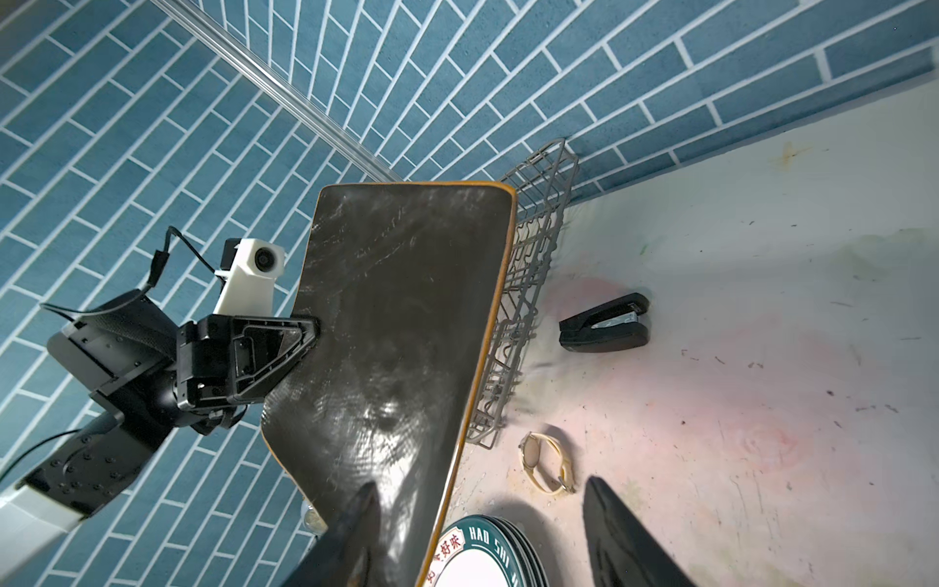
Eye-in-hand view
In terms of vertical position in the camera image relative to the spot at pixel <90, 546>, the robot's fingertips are further up.
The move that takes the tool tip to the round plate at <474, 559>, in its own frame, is 0.1 cm to the left, 28.3 cm down and 13.2 cm forward.
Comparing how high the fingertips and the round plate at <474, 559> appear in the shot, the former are higher.
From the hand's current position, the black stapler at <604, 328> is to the right.
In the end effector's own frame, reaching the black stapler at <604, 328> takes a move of 14.1 cm to the right, 9.7 cm down and 25.1 cm forward.
